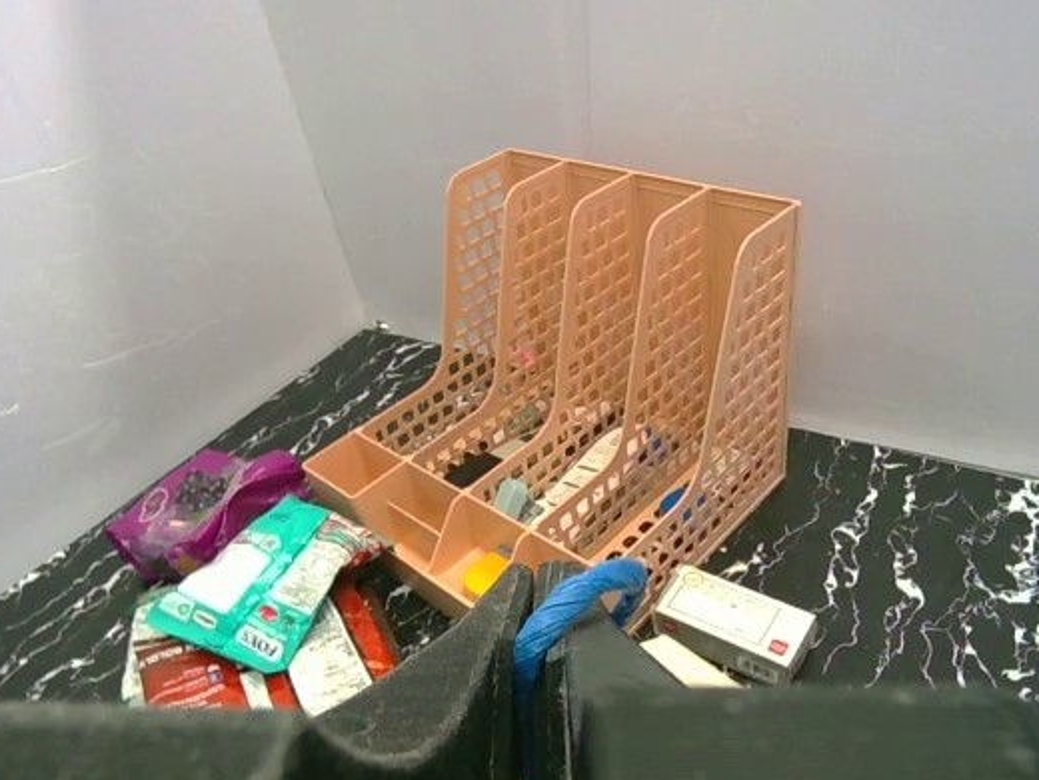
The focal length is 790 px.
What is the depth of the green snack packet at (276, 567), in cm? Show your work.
True span: about 14.4 cm
Opposite edges: (209, 649), (325, 509)
Apparent span = sqrt((325 - 209)^2 + (649 - 509)^2) = 182 px
Distance from the camera = focal length * true span / apparent span = 790 * 14.4 / 182 = 62.5 cm
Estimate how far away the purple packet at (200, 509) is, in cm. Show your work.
True span: about 17.0 cm
Opposite edges: (128, 559), (285, 451)
Apparent span = sqrt((285 - 128)^2 + (559 - 451)^2) = 191 px
Distance from the camera = focal length * true span / apparent span = 790 * 17.0 / 191 = 70.3 cm
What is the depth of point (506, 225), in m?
0.697
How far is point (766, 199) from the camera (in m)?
0.604
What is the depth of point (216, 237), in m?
0.906
